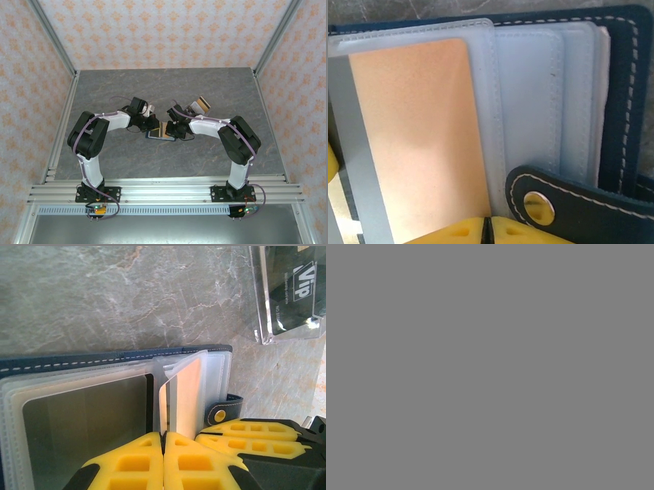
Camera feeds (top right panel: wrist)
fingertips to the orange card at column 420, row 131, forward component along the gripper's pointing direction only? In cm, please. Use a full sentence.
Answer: Moving straight along its axis, the tool tip reaches the level of the orange card at column 420, row 131 after 0.9 centimeters.
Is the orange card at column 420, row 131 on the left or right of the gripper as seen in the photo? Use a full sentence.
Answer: Measured against the claw, the orange card at column 420, row 131 lies left.
